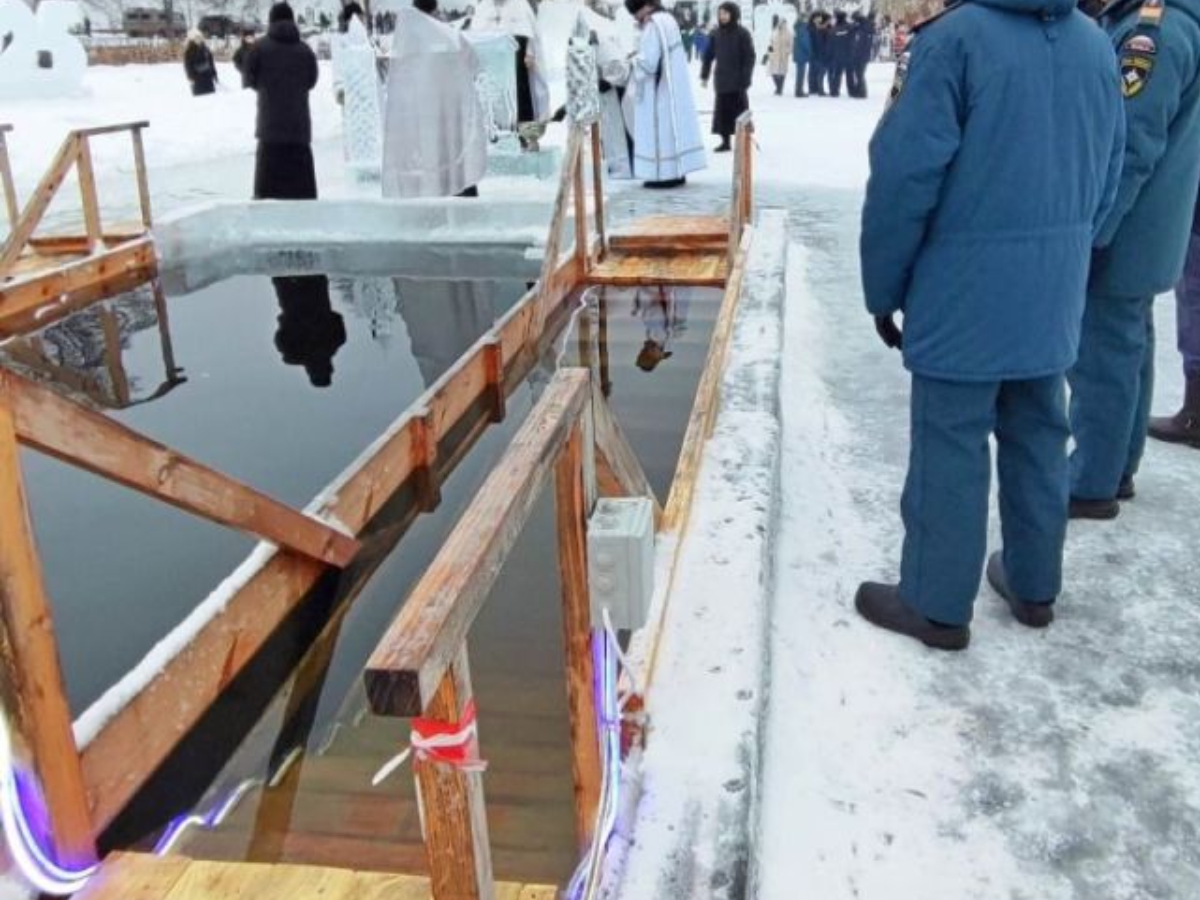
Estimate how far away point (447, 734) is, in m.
1.15
